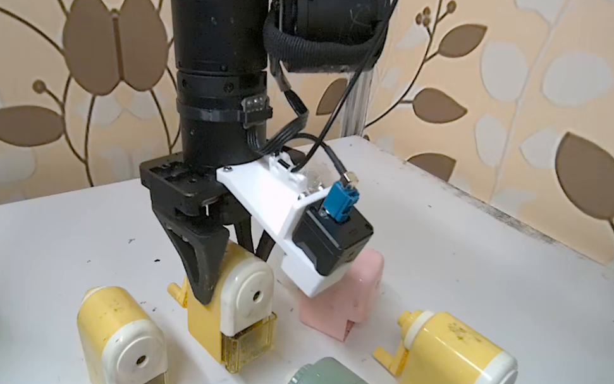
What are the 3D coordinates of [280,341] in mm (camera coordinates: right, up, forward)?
(-27, -137, 402)

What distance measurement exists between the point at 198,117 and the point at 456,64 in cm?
57.6

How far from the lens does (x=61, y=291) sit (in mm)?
421

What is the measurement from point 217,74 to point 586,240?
0.57 metres

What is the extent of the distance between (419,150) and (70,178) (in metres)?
0.60

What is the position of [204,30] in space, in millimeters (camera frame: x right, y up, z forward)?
(-60, 84, 248)

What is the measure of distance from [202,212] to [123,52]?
0.46 meters

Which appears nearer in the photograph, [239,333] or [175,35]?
[175,35]

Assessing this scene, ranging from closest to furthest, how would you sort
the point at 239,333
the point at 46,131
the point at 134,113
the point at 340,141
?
1. the point at 239,333
2. the point at 46,131
3. the point at 134,113
4. the point at 340,141

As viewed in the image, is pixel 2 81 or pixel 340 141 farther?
pixel 340 141

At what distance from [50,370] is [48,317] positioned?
0.07 meters

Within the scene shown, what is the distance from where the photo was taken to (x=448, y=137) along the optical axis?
0.77 meters

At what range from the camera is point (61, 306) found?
1.319ft

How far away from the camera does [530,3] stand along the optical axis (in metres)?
0.65

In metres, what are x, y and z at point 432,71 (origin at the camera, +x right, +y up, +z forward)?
(0.199, 0.180, 0.776)

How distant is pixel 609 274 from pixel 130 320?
575 mm

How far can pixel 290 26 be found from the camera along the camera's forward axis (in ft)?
0.82

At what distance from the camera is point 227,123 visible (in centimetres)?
26.5

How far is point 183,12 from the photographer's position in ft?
0.81

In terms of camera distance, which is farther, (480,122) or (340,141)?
(340,141)

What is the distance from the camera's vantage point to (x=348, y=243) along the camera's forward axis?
0.23 meters

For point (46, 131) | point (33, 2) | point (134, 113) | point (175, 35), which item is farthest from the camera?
point (134, 113)

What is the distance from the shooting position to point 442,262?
1.832 feet
